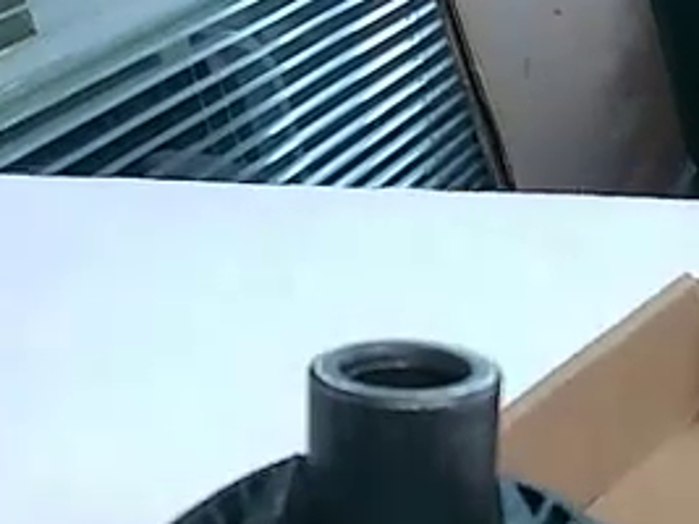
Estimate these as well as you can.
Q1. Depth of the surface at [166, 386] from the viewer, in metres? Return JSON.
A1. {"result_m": 0.420}

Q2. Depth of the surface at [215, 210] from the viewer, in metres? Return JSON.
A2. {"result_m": 0.559}

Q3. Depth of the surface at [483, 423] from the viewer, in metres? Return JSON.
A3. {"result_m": 0.110}

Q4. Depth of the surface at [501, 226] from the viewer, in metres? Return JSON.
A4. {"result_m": 0.477}

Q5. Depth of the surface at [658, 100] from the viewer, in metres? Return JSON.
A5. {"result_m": 1.443}

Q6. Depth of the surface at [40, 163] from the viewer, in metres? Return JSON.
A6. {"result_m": 0.933}

